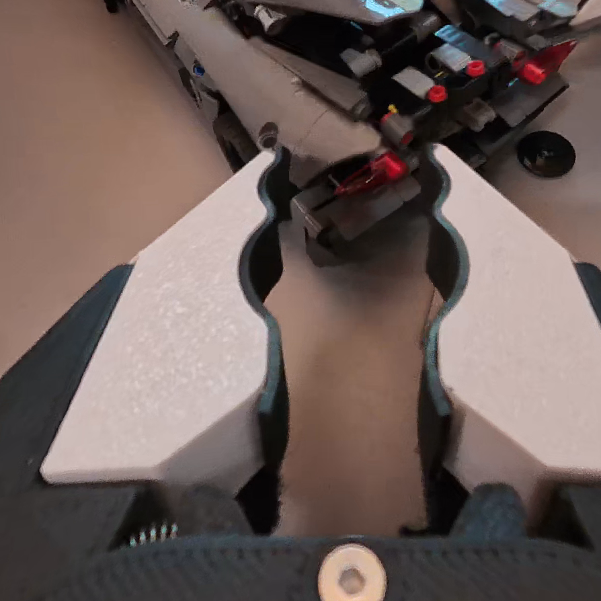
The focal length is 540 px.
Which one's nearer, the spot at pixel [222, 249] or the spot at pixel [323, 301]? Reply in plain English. The spot at pixel [222, 249] is closer.
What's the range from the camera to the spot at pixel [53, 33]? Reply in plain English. Around 275mm.
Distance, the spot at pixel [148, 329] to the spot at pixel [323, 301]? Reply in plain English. Roughly 122mm.
